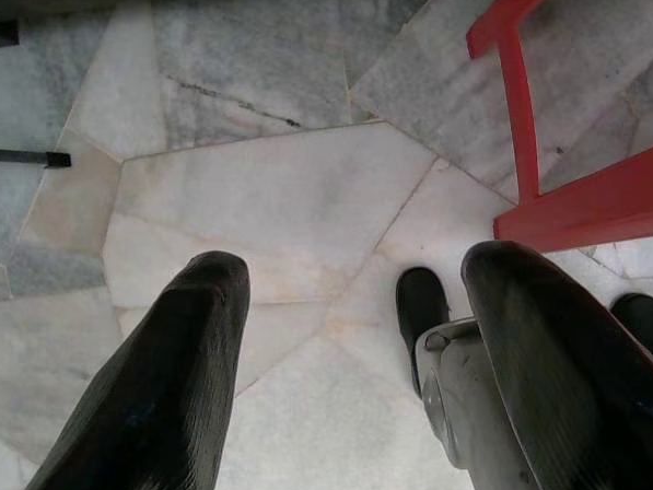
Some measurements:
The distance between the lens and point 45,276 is 73.0 centimetres.
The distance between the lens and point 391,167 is 65.7 centimetres.
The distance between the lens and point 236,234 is 68.9 centimetres.
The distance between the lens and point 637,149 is 61.6 centimetres.
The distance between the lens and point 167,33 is 69.2 centimetres.
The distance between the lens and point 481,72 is 63.8 centimetres.
